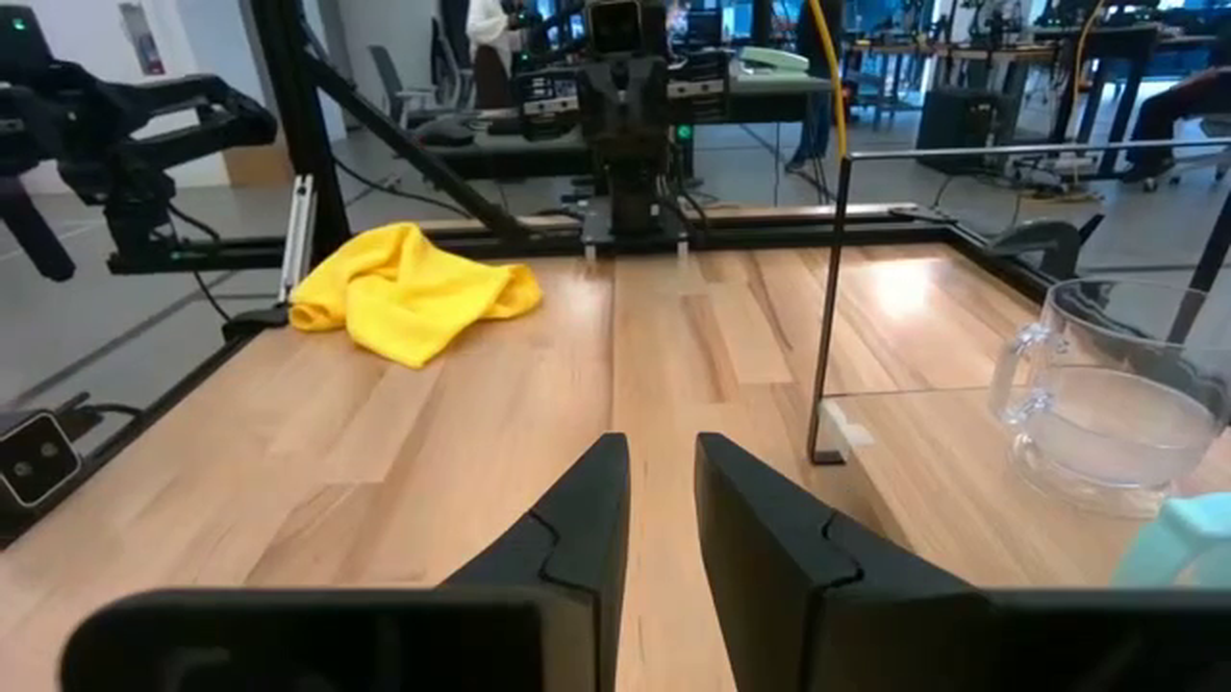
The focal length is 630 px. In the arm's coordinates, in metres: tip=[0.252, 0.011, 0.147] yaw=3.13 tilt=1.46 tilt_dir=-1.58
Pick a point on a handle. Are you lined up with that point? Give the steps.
Handle: pixel (1185, 537)
Spot straight below the gripper: below the picture
Error right in the picture ≈ 0.164 m
Error up in the picture ≈ 0.056 m
Picture right, in the arm's axes = (cos(yaw), sin(yaw)) = (cos(3.13), sin(3.13)) = (-1.000, 0.012)
Picture up, in the arm's axes = (-sin(yaw), cos(yaw)) = (-0.012, -1.000)
Move = error right · picture right + error up · picture up = 0.164 · (-1.000, 0.012) + 0.056 · (-0.012, -1.000) = (-0.165, -0.054) m
Target = tip + move = (0.252, 0.011) + (-0.165, -0.054) = (0.087, -0.043) m
Length of the move = √((-0.165)² + (-0.054)²) = 0.174 m
Lined up (within 0.02 m)? 0.174 ≥ 0.02, so no
